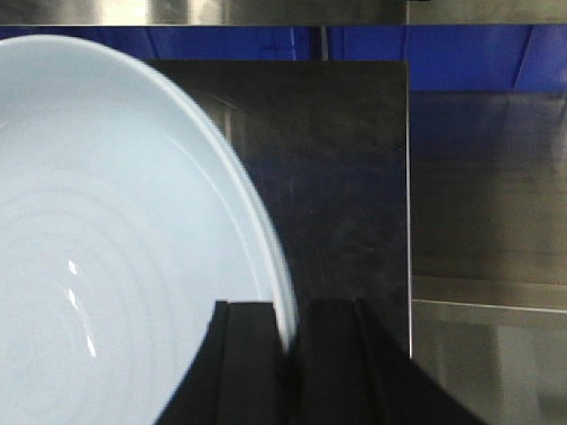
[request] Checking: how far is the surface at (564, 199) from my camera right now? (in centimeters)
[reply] Roughly 86.5 cm from the viewpoint.
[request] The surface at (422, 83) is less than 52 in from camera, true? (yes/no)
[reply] Yes.
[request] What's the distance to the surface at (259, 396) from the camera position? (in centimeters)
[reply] About 8.7 cm.
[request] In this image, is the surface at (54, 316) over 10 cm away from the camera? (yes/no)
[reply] Yes.
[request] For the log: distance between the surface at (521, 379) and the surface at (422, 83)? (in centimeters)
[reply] 61.7 cm
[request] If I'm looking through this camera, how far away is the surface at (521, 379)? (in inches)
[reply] That's 44.3 in.
